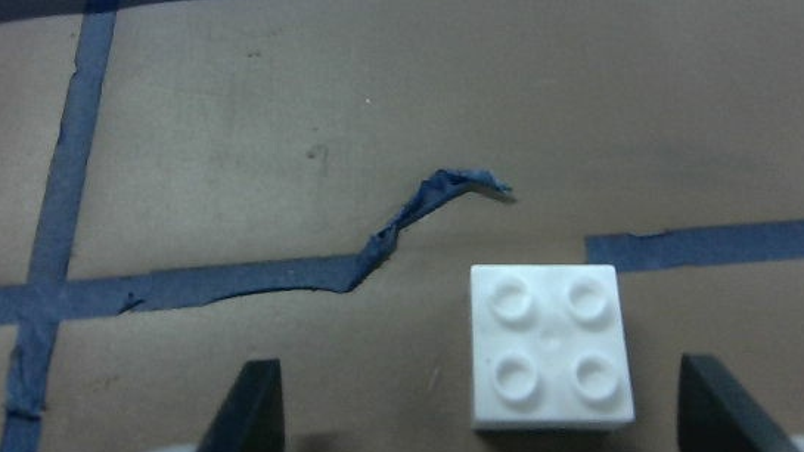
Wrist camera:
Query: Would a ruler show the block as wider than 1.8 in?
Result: No.
